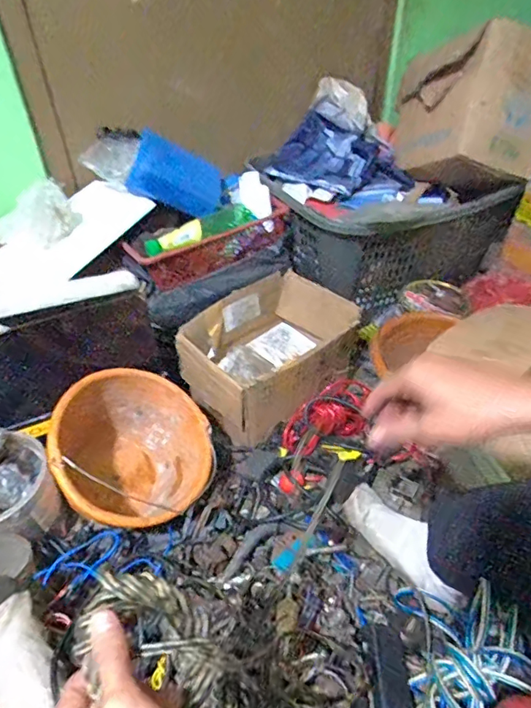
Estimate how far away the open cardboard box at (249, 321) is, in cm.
96.0
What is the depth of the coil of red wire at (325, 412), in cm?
91.3
